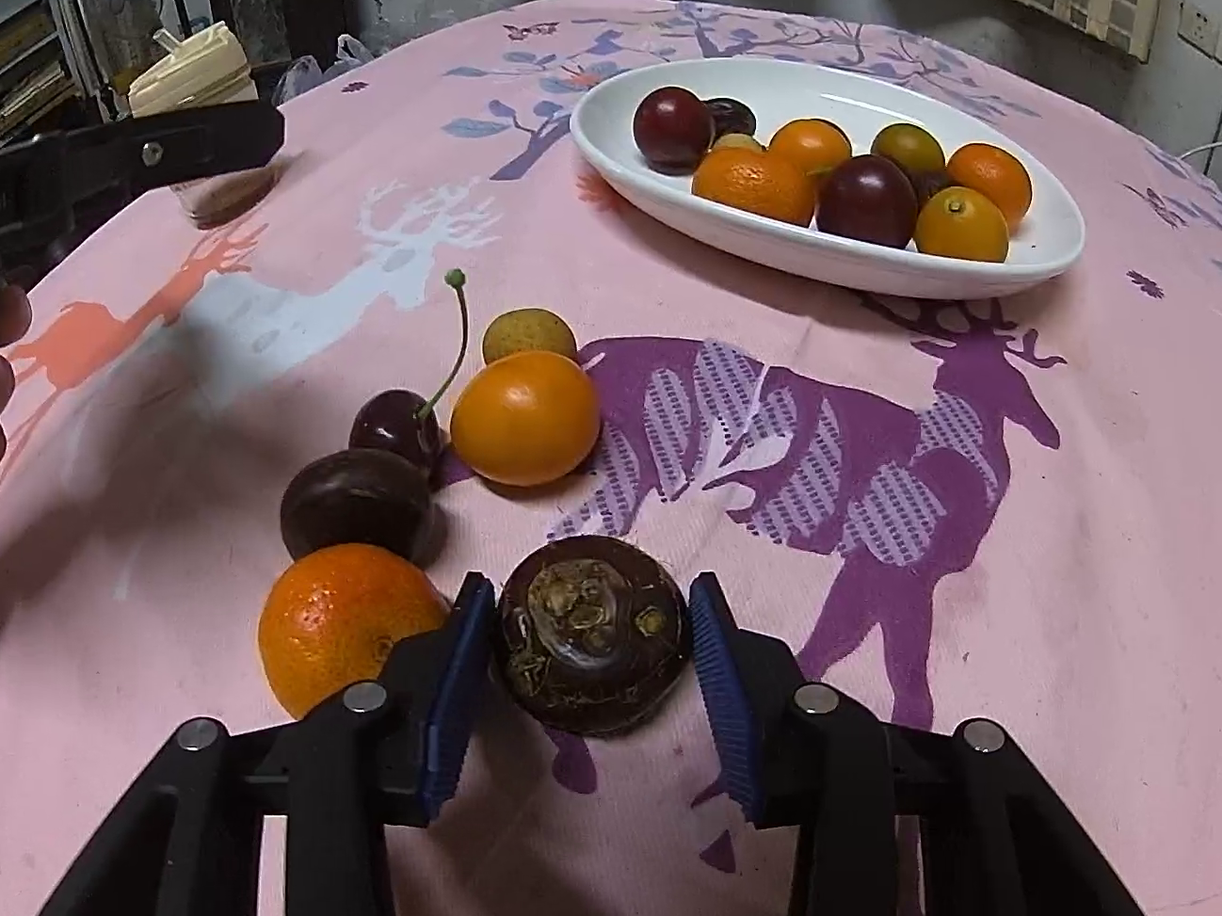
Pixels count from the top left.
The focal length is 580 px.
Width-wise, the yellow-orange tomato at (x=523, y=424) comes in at 3.7 cm.
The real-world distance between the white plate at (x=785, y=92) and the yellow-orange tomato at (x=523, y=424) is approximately 30.8 cm.
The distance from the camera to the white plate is 30.4 cm.
